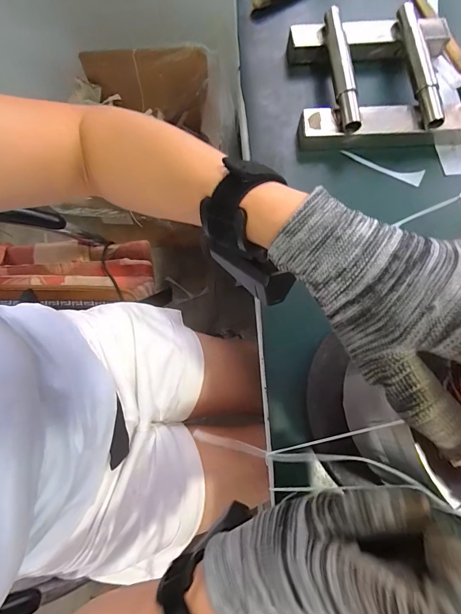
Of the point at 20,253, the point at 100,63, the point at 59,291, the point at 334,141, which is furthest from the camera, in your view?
the point at 100,63

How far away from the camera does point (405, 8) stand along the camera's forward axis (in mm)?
417

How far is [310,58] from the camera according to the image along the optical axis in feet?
1.444

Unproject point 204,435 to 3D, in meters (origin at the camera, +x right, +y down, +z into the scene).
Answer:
(-0.028, 0.133, 0.361)

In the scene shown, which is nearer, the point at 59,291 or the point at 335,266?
the point at 335,266

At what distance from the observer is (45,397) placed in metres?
0.320

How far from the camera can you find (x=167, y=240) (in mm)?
951

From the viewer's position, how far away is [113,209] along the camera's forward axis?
0.805 m

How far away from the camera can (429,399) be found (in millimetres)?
166

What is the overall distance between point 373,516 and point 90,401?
0.946ft

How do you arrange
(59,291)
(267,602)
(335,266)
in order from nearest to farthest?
(335,266), (267,602), (59,291)

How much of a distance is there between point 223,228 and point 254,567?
0.663 ft

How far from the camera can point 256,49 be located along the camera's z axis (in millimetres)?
459

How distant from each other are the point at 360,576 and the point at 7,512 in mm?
211

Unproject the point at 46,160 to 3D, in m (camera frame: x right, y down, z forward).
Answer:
(-0.132, -0.105, 0.234)

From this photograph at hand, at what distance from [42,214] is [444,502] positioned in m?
0.571

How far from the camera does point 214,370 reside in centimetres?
55.0

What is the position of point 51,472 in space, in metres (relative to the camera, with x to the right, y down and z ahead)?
(-0.171, 0.157, 0.321)

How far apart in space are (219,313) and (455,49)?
799mm

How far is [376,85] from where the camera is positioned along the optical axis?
0.467 m

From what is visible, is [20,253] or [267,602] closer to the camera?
[267,602]

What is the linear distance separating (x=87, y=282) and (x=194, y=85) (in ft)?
2.276

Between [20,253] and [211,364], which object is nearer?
[211,364]
